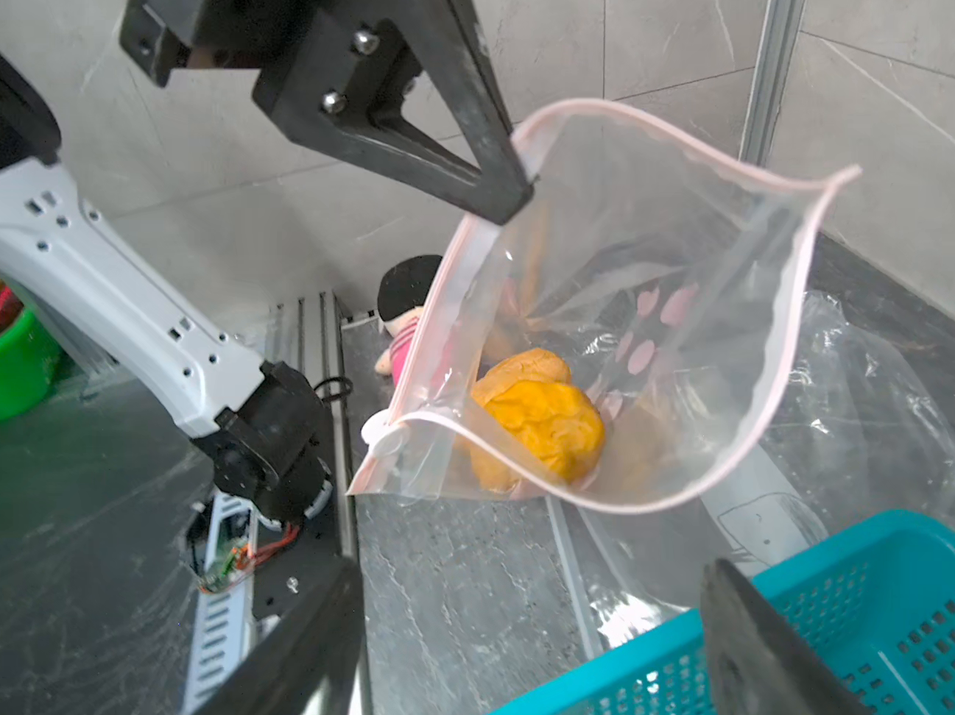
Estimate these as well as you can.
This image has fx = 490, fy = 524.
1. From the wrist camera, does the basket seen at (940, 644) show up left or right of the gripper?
right
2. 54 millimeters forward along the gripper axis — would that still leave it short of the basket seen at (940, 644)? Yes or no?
yes
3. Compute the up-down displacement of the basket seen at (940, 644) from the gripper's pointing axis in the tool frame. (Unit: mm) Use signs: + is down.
+241
